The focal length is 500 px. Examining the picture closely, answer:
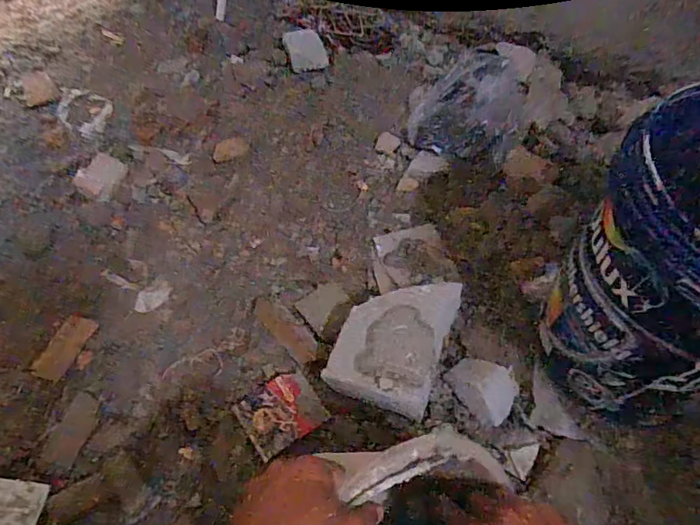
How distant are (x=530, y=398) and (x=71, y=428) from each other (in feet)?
2.101

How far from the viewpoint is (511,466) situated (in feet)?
2.128

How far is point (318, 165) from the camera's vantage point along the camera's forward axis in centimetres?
96.4

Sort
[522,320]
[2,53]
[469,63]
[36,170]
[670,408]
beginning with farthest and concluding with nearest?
[2,53] → [469,63] → [36,170] → [522,320] → [670,408]

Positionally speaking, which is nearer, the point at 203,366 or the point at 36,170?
the point at 203,366

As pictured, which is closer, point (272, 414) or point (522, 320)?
point (272, 414)

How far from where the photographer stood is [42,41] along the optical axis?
1.160 meters

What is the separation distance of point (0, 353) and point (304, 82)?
0.752 m

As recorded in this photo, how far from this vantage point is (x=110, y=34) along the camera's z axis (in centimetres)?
116.5

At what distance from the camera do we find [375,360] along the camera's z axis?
0.675 m

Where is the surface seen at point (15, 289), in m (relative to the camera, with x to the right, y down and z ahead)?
(-0.530, 0.043, 0.788)

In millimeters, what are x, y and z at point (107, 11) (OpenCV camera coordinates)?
(-595, -616, 1222)

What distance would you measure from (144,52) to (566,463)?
115.9cm

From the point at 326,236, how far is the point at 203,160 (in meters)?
0.303

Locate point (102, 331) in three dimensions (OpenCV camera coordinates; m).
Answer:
(-0.374, 0.104, 0.750)

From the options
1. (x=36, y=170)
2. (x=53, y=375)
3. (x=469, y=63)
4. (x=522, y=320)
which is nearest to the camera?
(x=53, y=375)

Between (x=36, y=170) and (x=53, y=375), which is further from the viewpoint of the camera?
(x=36, y=170)

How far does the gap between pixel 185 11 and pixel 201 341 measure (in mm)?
870

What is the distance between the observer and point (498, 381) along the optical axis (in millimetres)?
679

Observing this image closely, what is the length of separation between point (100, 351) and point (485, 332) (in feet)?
1.928

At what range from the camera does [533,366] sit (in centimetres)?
74.9

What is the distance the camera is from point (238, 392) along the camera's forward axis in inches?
27.72

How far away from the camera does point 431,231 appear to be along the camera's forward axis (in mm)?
897
